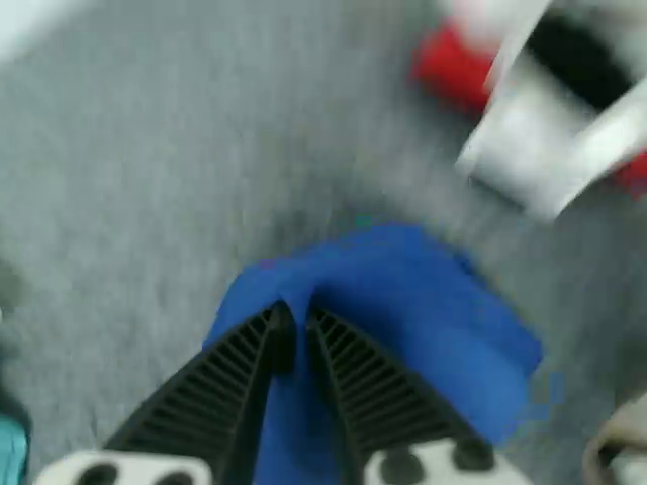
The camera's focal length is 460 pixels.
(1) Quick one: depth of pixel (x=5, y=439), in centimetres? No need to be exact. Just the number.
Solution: 27
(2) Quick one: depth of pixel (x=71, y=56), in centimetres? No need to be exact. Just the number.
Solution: 36
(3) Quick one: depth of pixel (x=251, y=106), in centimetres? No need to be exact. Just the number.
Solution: 34
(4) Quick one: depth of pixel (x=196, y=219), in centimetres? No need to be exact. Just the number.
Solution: 31
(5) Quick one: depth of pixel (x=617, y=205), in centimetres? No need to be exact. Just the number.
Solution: 29
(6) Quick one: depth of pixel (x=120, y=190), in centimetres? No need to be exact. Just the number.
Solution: 32
